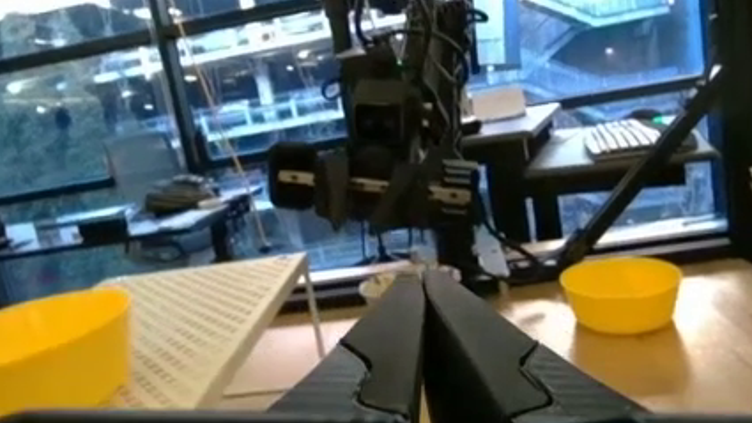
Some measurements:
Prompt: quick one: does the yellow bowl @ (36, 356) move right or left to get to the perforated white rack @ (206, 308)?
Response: Right

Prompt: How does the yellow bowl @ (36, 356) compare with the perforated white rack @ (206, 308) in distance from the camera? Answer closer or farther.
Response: Closer

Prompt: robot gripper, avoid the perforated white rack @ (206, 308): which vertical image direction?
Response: Up

